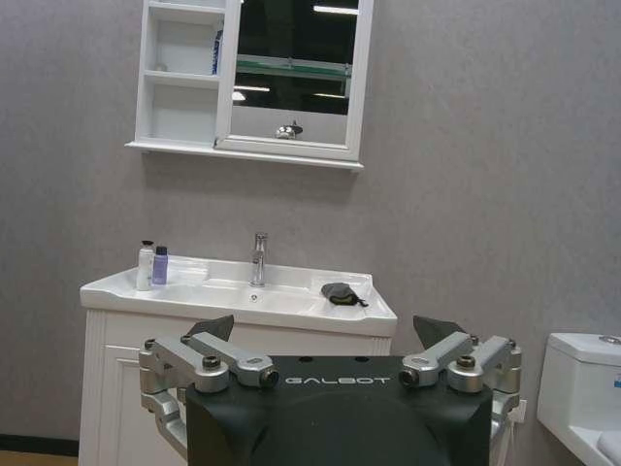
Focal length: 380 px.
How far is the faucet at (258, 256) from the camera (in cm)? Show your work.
True size: about 18.0 cm
Edges: (257, 287), (260, 233)
Apparent size = sqrt((260 - 257)^2 + (287 - 233)^2) = 54 px
Depth = focal length * true size / apparent size = 380 * 18.0 / 54 = 126.7 cm
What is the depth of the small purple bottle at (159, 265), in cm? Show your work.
True size: about 11.6 cm
Edges: (159, 284), (161, 246)
Apparent size = sqrt((161 - 159)^2 + (284 - 246)^2) = 38 px
Depth = focal length * true size / apparent size = 380 * 11.6 / 38 = 116.0 cm
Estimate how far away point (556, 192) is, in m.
1.277
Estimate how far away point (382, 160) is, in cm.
128.7
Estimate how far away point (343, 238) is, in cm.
131.3
